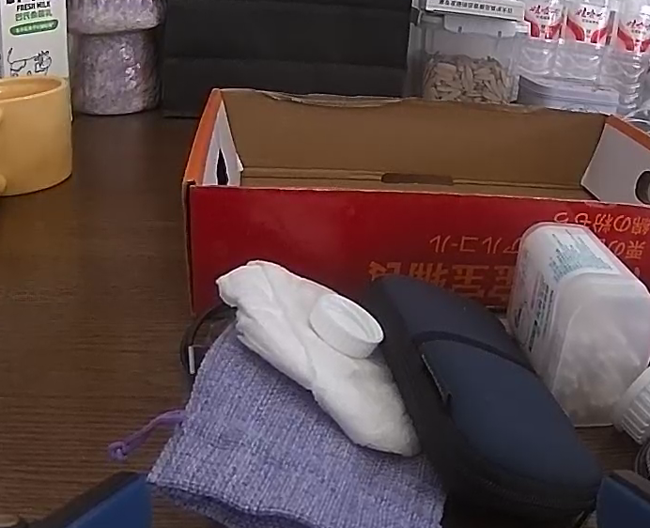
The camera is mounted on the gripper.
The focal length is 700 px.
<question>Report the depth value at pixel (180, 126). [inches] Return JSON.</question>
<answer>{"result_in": 27.4}</answer>
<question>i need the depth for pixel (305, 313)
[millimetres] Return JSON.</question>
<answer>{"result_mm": 267}</answer>
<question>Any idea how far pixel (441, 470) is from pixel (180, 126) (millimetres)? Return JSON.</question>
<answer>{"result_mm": 553}</answer>
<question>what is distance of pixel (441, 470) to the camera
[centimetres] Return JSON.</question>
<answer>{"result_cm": 21.7}</answer>
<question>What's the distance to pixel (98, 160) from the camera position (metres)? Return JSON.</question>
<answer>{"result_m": 0.588}</answer>
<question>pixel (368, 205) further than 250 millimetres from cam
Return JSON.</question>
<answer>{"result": true}</answer>
